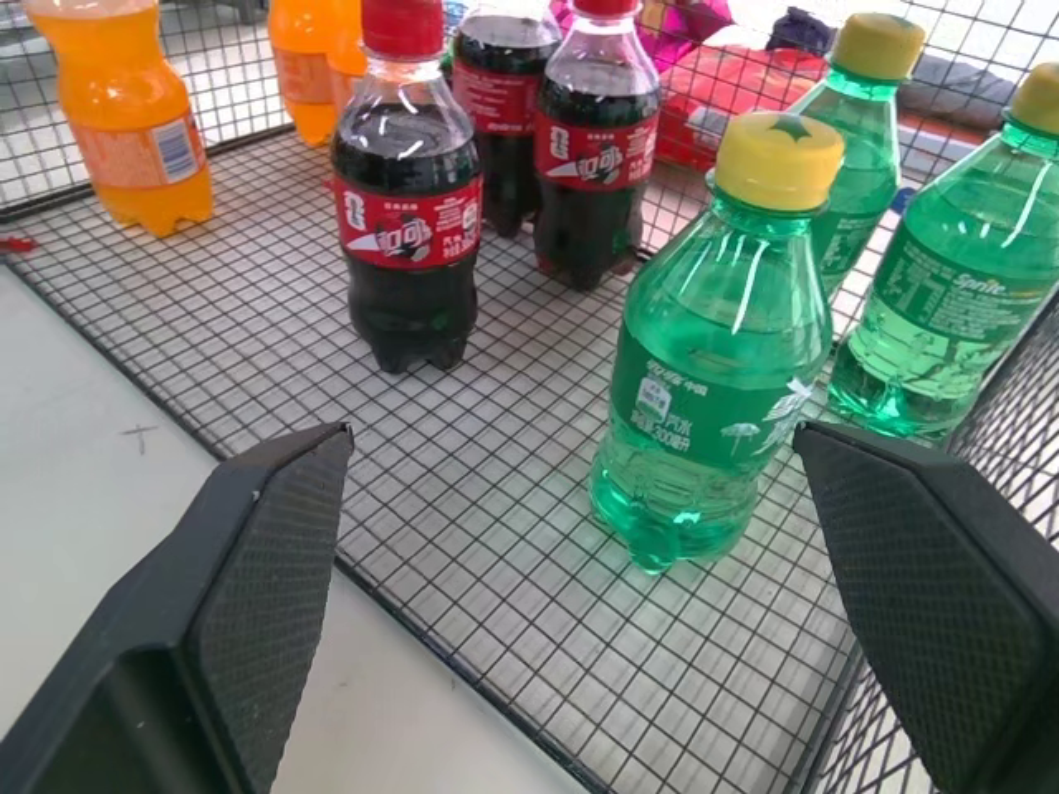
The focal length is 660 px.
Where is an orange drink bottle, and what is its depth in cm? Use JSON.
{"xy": [123, 98], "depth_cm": 32.8}
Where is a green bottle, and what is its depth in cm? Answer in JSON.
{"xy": [877, 48], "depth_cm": 23.6}
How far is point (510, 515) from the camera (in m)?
0.269
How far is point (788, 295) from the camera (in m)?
0.178
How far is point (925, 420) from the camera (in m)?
0.300
